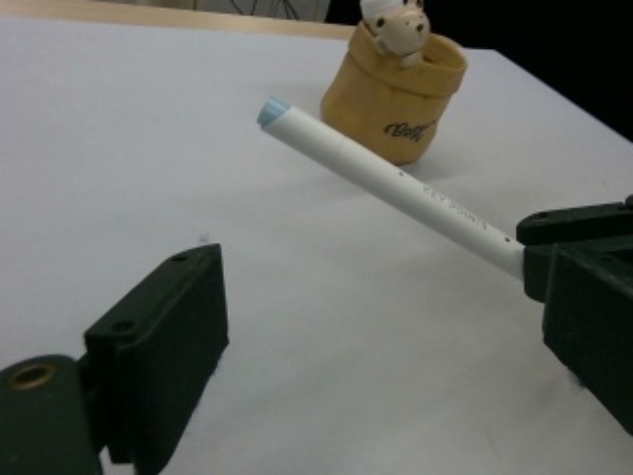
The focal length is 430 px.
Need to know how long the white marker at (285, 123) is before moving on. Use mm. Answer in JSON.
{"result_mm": 106}
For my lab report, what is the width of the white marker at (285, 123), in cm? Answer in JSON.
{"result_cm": 1.1}
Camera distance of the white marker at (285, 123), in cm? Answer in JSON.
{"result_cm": 14.1}
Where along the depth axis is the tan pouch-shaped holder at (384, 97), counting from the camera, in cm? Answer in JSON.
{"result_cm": 26.6}
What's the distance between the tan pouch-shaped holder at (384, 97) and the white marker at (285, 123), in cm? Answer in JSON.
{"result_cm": 14.2}
